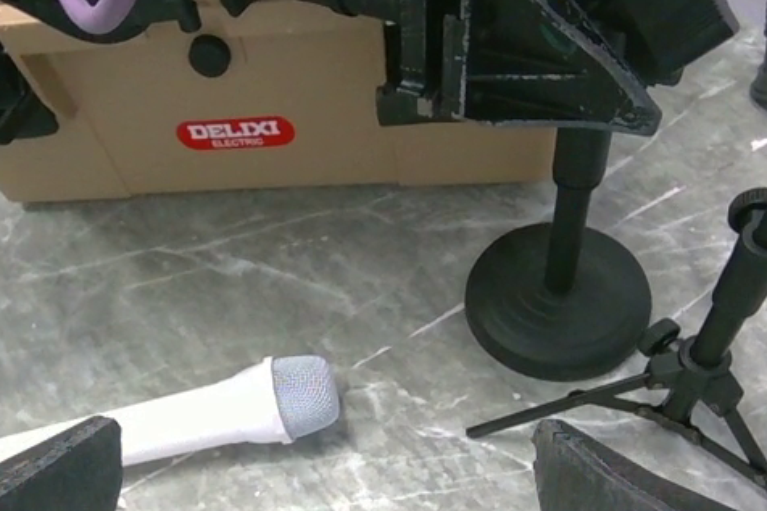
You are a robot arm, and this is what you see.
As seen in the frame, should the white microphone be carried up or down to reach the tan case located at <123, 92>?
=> up
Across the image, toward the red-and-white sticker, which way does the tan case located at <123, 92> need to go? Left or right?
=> right
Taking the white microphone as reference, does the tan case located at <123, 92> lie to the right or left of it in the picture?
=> left
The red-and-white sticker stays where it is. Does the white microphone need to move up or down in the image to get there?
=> up
